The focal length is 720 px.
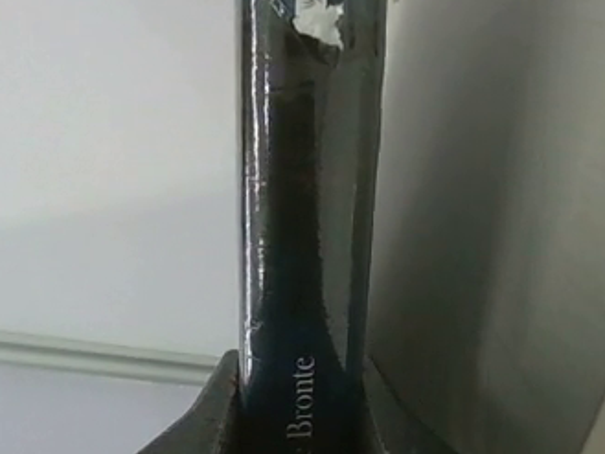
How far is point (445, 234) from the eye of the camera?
165 mm

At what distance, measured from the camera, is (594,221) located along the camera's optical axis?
0.363 ft

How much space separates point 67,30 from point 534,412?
1.196 ft

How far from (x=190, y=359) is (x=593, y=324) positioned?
0.713m

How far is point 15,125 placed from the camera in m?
0.468

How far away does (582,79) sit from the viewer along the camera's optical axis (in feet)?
0.398

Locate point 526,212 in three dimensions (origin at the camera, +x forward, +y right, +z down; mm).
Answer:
(131, 41, -3)

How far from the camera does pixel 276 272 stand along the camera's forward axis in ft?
0.336

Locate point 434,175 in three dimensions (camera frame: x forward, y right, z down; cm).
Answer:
(17.6, 3.2, -1.2)

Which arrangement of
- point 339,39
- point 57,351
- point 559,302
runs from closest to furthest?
point 339,39, point 559,302, point 57,351

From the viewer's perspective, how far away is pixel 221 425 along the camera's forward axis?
0.103 meters

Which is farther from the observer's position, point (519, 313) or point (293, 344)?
point (519, 313)

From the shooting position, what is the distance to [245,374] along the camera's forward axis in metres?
0.108

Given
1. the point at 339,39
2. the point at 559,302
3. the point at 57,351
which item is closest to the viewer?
the point at 339,39

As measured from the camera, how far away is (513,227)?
13.5 centimetres

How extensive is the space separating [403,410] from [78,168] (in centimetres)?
43.2

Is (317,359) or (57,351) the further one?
(57,351)

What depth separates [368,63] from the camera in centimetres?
9.7

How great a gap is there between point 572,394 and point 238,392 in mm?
53

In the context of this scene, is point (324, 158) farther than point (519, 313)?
No

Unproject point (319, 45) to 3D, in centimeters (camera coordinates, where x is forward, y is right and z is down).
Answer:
(9.4, 0.2, -2.3)

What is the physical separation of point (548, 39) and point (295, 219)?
6.6 cm
